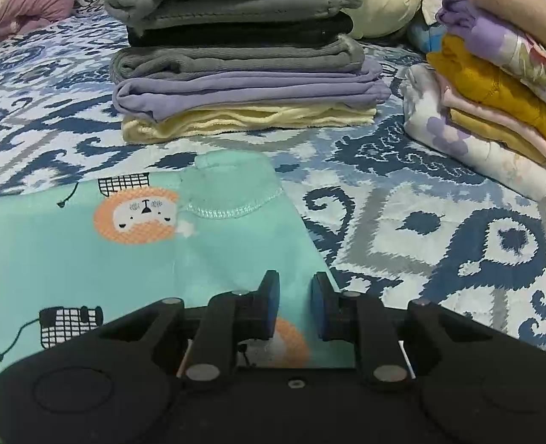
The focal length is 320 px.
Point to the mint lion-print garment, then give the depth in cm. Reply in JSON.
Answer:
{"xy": [134, 239], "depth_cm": 18.2}

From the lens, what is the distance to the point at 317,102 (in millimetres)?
291

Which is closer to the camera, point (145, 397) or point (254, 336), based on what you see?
point (145, 397)

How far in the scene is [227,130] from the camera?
0.29m

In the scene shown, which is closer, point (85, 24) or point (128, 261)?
point (128, 261)

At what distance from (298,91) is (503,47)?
0.20 meters

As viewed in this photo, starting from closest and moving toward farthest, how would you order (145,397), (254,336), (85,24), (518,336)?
(145,397) → (254,336) → (518,336) → (85,24)

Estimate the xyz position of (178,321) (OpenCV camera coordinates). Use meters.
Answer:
(-0.027, 0.029, 0.086)

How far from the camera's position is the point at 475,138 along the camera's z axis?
0.953 ft

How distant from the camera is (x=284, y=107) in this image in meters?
0.28

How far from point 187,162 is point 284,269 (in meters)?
0.14

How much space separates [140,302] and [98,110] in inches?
9.62

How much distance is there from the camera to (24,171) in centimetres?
21.5

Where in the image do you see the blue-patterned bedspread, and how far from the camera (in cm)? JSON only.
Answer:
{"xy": [444, 239], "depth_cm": 22.1}

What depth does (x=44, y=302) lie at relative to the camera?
138mm

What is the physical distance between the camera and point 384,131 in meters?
0.33

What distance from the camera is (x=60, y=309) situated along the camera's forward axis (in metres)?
0.14

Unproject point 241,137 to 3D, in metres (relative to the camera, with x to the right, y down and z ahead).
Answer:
(-0.029, -0.077, 0.283)

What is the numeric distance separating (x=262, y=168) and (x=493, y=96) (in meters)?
0.24
